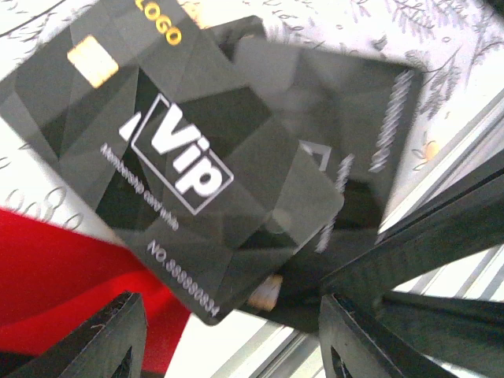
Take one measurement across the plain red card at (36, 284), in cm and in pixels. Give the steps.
Real size ≈ 3.7 cm
Edge pixels: (27, 354), (45, 223)
Size in pixels = √((45 − 27)² + (354 − 223)²) = 132 px
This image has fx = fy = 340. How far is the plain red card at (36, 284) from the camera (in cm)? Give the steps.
Depth = focal length × real size / size in pixels = 340 × 3.7 / 132 = 9.5 cm
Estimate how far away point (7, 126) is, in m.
0.09
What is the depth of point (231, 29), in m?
0.11
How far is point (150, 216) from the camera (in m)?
0.09
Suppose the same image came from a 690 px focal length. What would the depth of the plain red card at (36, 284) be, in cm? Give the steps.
Depth = focal length × real size / size in pixels = 690 × 3.7 / 132 = 19.3 cm
